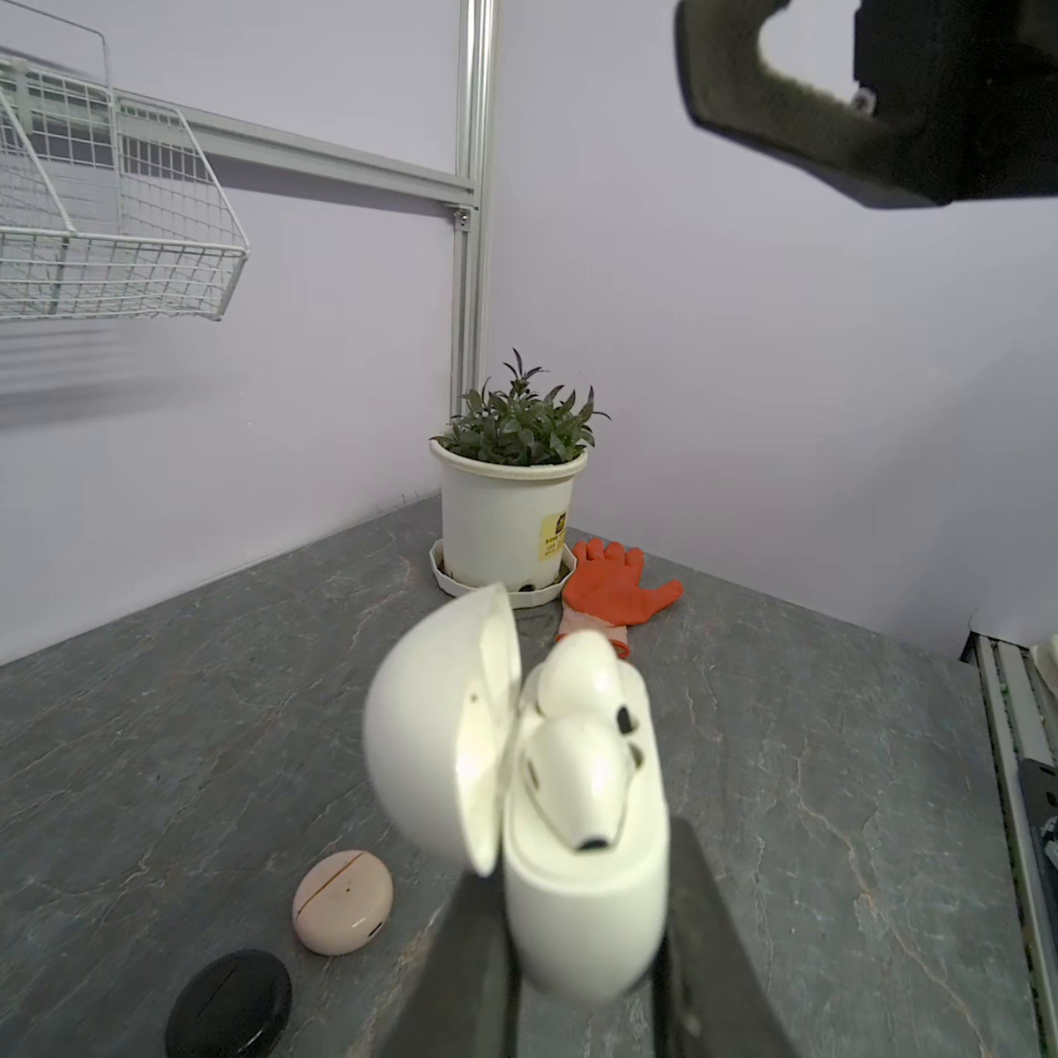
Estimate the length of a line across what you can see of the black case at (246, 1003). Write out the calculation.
Physical size ≈ 5.0 cm
Opposite edges: (175, 1003), (291, 1003)
Size in the image = 291 - 175 = 116 px
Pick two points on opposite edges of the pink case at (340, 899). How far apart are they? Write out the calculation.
Physical size ≈ 4.8 cm
Opposite edges: (309, 869), (374, 933)
Size in the image = sqrt((374 - 309)^2 + (933 - 869)^2) = 91 px
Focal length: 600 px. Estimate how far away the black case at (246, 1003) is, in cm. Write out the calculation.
Depth = focal length * physical size / size in the image = 600 * 5.0 / 116 = 25.9 cm
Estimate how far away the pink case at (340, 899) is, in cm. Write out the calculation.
Depth = focal length * physical size / size in the image = 600 * 4.8 / 91 = 31.6 cm
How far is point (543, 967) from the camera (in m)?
0.068
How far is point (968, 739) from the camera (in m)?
0.515
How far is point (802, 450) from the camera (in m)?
0.726
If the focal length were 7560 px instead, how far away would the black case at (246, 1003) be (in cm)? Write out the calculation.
Depth = focal length * physical size / size in the image = 7560 * 5.0 / 116 = 325.9 cm
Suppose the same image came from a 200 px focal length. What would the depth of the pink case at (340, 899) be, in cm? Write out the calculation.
Depth = focal length * physical size / size in the image = 200 * 4.8 / 91 = 10.5 cm
